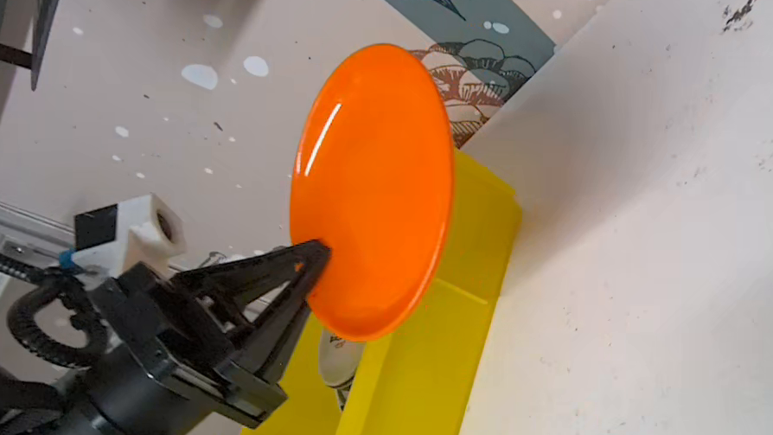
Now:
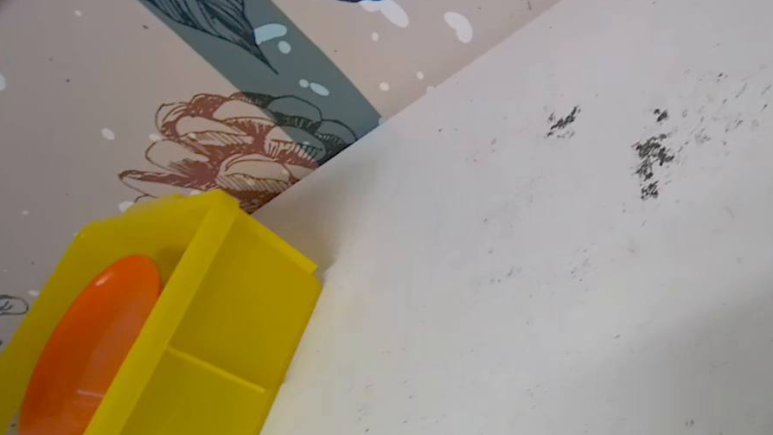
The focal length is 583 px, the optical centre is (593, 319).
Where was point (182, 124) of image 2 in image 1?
hidden
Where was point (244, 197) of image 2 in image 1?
[450, 139]
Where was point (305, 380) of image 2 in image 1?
[518, 292]
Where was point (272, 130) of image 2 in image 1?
[464, 74]
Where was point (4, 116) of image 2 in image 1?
[269, 97]
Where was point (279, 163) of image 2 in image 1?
[472, 105]
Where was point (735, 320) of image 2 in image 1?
out of view
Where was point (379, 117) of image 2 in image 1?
[554, 45]
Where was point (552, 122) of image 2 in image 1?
[728, 16]
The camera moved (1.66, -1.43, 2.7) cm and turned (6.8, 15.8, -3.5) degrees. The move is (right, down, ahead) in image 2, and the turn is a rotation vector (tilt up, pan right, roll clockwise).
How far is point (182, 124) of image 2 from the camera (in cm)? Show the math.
In image 1: hidden, so can't triangulate
Depth ≈ 54.4 cm
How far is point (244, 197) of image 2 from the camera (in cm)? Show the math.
In image 1: (450, 139)
Lens distortion: small, but non-square pixels can throw off triangulation
Depth ≈ 61.0 cm
